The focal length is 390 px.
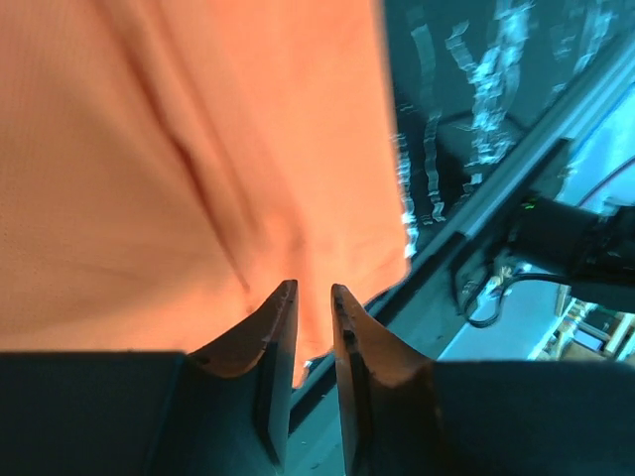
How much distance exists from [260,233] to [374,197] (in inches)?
2.99

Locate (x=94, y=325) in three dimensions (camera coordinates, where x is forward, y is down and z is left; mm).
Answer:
(135, 30, 79)

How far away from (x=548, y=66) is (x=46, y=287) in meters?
0.355

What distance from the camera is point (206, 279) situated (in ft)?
0.505

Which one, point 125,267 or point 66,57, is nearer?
point 66,57

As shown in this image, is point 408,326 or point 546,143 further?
point 546,143

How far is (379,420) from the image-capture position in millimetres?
53

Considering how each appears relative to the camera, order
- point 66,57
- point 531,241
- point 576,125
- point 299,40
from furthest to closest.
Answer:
point 576,125, point 531,241, point 299,40, point 66,57

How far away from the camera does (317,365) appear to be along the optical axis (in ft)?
0.865

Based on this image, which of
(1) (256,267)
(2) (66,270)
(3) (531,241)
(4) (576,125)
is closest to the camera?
(2) (66,270)

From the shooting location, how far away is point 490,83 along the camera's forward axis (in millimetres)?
253

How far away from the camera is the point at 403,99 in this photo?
0.202 metres

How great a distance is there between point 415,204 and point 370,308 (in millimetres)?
83

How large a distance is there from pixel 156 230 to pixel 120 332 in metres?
0.041

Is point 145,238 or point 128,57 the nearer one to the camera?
point 128,57

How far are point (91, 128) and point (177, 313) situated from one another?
0.075 meters

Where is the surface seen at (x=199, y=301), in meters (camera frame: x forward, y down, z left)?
(0.157, 0.025, 0.049)

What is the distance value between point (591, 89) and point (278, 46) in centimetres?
38.6

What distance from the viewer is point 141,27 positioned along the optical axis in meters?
0.110

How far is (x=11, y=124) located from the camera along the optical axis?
0.101m

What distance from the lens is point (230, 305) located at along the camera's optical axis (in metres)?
0.170

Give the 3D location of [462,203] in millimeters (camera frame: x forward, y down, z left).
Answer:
(300, -29, -112)

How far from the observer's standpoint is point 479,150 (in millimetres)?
280
